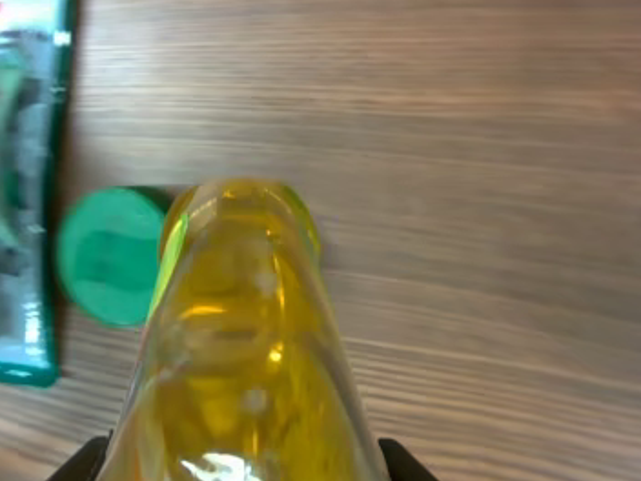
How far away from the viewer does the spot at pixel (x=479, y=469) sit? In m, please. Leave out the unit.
0.315
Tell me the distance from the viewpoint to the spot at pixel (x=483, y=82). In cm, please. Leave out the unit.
29.8
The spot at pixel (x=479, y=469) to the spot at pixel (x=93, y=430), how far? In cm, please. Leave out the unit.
24.0
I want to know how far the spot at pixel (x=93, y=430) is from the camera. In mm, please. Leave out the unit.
376
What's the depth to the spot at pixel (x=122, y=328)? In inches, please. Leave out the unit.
14.2
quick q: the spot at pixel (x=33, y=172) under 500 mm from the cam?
yep
